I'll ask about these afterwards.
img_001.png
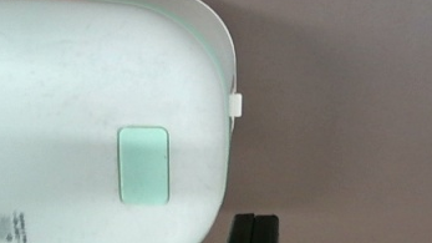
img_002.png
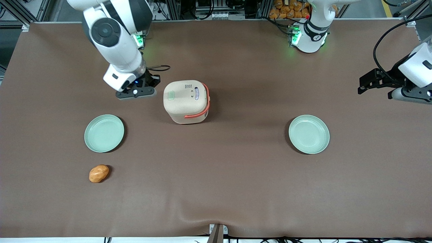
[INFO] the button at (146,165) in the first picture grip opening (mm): 25
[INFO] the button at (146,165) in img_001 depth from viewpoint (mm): 243
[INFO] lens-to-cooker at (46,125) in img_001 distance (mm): 234
